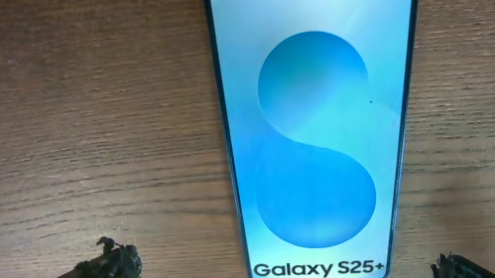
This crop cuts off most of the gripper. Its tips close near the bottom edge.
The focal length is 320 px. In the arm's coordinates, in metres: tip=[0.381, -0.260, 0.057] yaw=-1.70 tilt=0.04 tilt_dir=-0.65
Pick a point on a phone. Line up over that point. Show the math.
Phone: pixel (311, 34)
Where the gripper would land: (289, 179)
Gap right in the picture ≈ 0.008 m
Gap up in the picture ≈ 0.063 m
Picture right, in the arm's axes = (cos(yaw), sin(yaw)) = (cos(-1.70), sin(-1.70)) = (-0.129, -0.992)
Picture up, in the arm's axes = (-sin(yaw), cos(yaw)) = (0.992, -0.129)
Move = gap right · picture right + gap up · picture up = 0.008 · (-0.129, -0.992) + 0.063 · (0.992, -0.129) = (0.061, -0.016) m
Target = tip + move = (0.381, -0.260) + (0.061, -0.016) = (0.442, -0.276) m
Length of the move = √(0.061² + (-0.016)²) = 0.063 m
Lined up before moving (within 0.02 m)? 0.063 ≥ 0.02, so no
